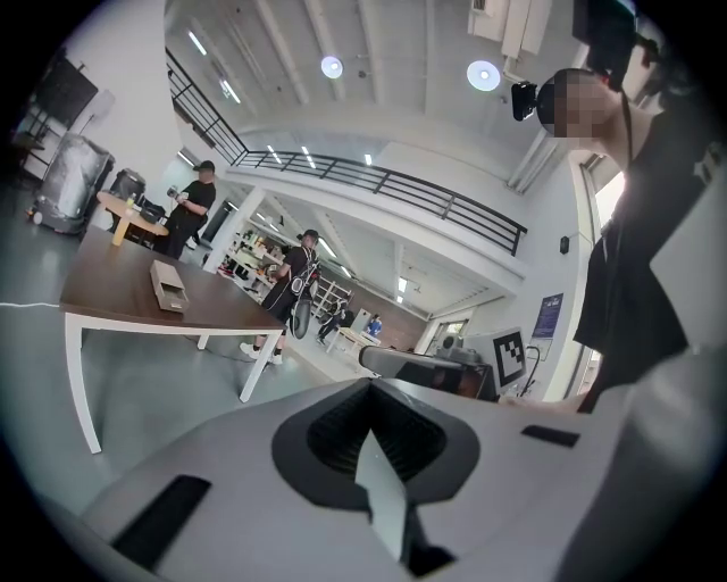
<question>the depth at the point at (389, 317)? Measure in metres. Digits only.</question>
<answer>6.61</answer>
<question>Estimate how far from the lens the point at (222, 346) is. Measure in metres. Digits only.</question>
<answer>1.56</answer>
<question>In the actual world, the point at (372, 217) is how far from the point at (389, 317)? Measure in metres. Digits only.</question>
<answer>4.67</answer>
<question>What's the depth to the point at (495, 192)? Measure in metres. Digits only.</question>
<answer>2.64</answer>
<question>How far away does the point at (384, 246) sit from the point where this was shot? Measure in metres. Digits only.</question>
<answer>3.79</answer>
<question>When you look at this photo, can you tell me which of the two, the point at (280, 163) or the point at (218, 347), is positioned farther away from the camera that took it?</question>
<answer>point at (280, 163)</answer>
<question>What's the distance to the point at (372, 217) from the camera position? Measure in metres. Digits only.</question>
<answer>2.55</answer>
